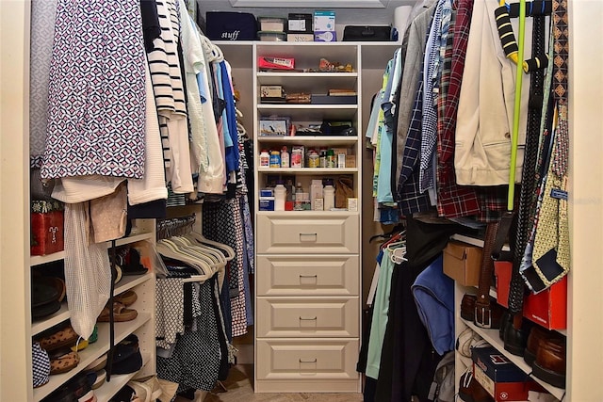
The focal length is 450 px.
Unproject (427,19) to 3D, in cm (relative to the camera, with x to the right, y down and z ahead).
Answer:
(44, -64, 156)

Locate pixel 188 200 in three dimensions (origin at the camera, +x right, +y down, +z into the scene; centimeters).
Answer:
(-51, 0, 202)

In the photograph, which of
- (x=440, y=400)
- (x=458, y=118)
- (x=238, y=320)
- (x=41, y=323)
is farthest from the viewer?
(x=238, y=320)

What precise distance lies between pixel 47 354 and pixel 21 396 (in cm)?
17

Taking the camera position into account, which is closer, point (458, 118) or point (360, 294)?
point (458, 118)

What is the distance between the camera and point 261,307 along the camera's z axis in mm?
2441

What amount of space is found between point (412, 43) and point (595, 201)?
0.91 meters

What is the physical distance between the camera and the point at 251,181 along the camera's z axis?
260 centimetres

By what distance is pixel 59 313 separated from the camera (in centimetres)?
109

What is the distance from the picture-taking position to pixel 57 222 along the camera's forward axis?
106 centimetres

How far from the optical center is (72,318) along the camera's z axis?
1114 mm

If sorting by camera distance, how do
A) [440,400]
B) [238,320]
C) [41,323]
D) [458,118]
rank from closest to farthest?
[41,323] → [458,118] → [440,400] → [238,320]

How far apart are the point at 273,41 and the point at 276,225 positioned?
1.01 m

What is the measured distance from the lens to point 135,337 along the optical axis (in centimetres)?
164

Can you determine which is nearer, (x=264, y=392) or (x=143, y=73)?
(x=143, y=73)

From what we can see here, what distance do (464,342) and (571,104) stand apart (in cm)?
94

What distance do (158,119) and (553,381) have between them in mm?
1144

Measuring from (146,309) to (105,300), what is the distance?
0.49 m

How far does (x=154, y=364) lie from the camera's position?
1.68 m

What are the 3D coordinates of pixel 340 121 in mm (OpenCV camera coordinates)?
(239, -485, 2730)

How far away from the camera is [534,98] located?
1062mm

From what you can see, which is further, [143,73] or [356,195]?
[356,195]

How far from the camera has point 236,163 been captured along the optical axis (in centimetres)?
194
